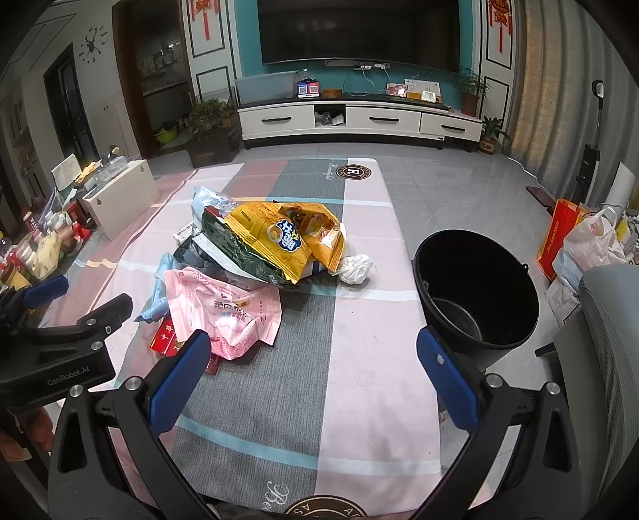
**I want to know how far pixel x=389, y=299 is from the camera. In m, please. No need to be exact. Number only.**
0.30

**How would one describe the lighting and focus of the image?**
The scene is evenly and adequately lit, and the image is generally in clear focus.

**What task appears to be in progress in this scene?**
Clearing rubbish from a table

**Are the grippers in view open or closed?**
Open

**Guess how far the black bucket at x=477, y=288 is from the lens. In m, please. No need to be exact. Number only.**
0.40

